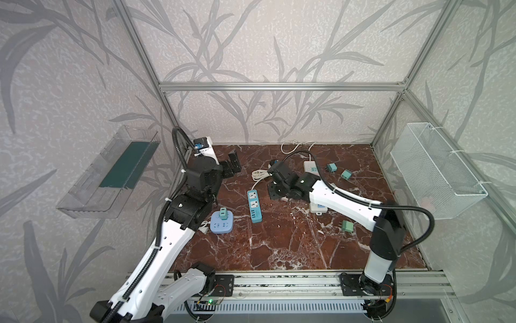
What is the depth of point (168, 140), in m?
1.119
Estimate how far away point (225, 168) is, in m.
0.600
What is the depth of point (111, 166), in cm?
70.9
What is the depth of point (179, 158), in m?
0.454
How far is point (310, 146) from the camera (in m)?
1.231
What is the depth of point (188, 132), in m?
1.206
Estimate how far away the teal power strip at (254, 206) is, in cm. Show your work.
Real size ≈ 16.6 cm
Edges: (252, 189), (257, 222)
Size in the image = √((257 − 252)² + (222 − 189)²) = 33 px
Focal length ≈ 200 px
Depth = focal length × real size / size in the image = 200 × 16.6 / 33 = 100.6 cm
